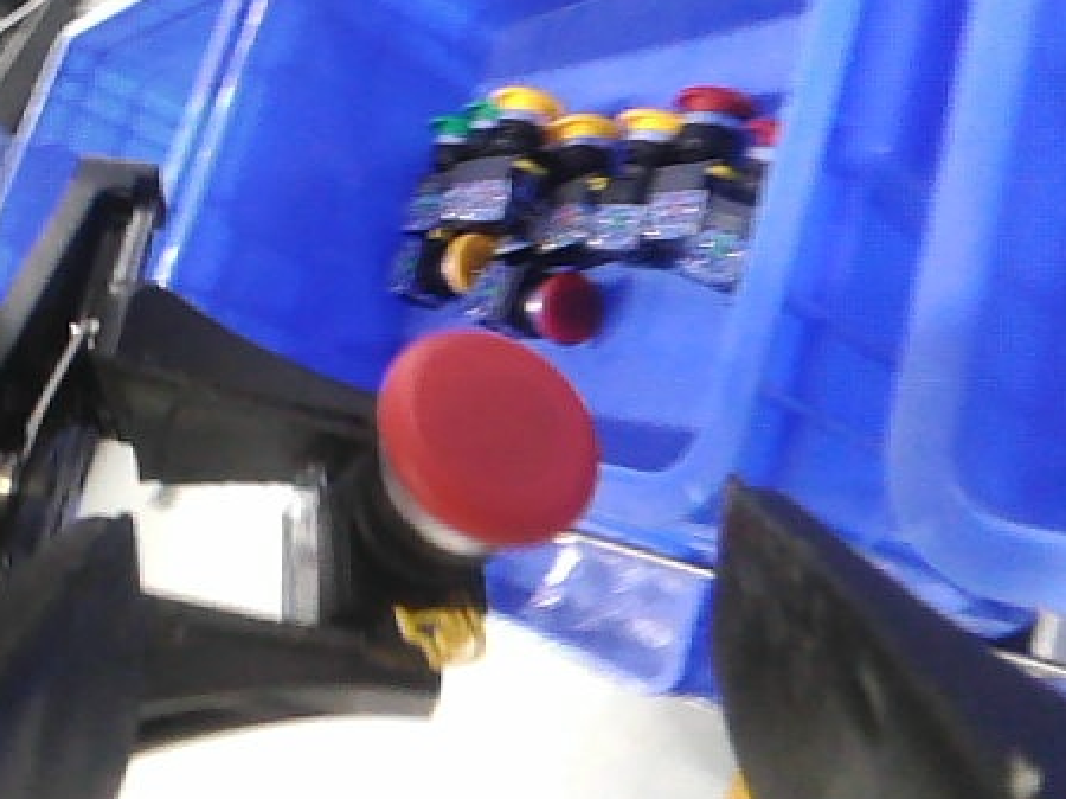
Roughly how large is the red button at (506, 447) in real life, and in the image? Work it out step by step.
Physical size ≈ 3.5 cm
Endpoints: (384, 386), (592, 490)
Size in the image = √((592 − 384)² + (490 − 386)²) = 233 px
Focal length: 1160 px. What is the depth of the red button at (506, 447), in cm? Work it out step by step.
Depth = focal length × physical size / size in the image = 1160 × 3.5 / 233 = 17.4 cm
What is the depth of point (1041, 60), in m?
0.258
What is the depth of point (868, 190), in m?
0.325
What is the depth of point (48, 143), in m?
1.094
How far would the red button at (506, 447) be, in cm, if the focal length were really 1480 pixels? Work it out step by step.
Depth = focal length × physical size / size in the image = 1480 × 3.5 / 233 = 22.2 cm
